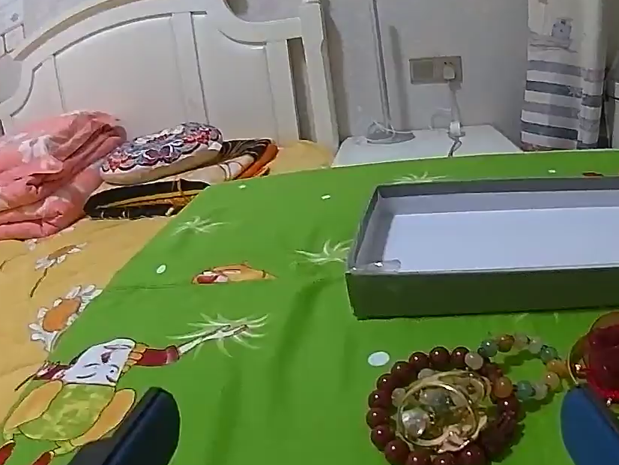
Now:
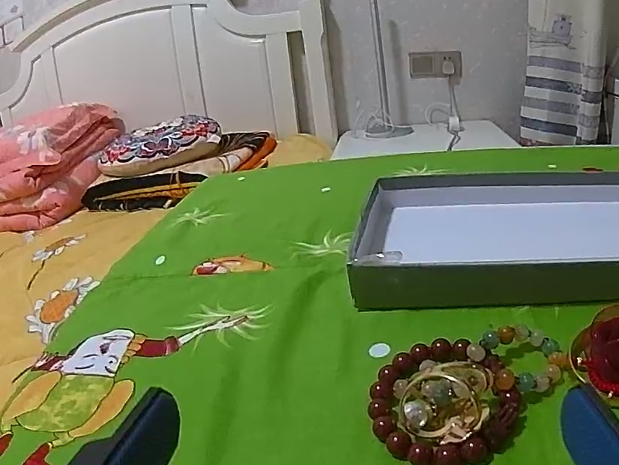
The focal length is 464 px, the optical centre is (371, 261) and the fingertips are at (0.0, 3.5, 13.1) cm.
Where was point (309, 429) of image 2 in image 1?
[308, 437]
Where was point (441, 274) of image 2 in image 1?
[440, 282]
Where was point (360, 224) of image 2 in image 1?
[360, 232]
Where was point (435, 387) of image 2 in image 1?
[433, 396]
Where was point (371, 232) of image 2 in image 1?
[370, 240]
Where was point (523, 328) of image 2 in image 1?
[522, 335]
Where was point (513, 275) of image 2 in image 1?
[512, 282]
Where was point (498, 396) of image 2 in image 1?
[496, 404]
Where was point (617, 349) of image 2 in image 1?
[616, 355]
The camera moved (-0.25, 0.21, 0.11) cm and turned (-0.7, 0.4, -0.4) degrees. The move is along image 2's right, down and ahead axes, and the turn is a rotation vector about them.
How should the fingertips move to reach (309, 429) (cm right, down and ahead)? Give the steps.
Match in image 1: (308, 437)
Lens distortion: small
Without the rotation = (308, 437) rotated by (0.7, -0.4, 0.4) degrees = (304, 430)
Disparity in x = 304 − 309 = -5 px, too small to triangulate
Depth by eye ≈ 21.3 cm
Right of the camera ≈ -3.0 cm
Down from the camera ≈ 8.1 cm
From the fingertips = (right, down, depth) − fingertips = (-3.0, 8.1, 21.3) − (0.0, 3.5, 13.1) = (-3.0, 4.6, 8.2) cm
Between the fingers? no
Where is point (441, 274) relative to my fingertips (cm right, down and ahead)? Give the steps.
Match in image 1: (440, 282)
Lens distortion: small
Without the rotation = (440, 282) rotated by (0.7, -0.4, 0.4) degrees = (437, 277)
Disparity in x = 437 − 441 = -4 px, too small to triangulate
Depth by eye ≈ 27.7 cm
Right of the camera = (x − centre x) × depth ÷ focal length = (441 − 371) × 27.7 ÷ 464 = 4.2 cm
Down from the camera = (y − centre y) × depth ÷ focal length = (274 − 261) × 27.7 ÷ 464 = 0.8 cm
From the fingertips = (right, down, depth) − fingertips = (4.2, 0.8, 27.7) − (0.0, 3.5, 13.1) = (4.2, -2.7, 14.6) cm
Between the fingers? no
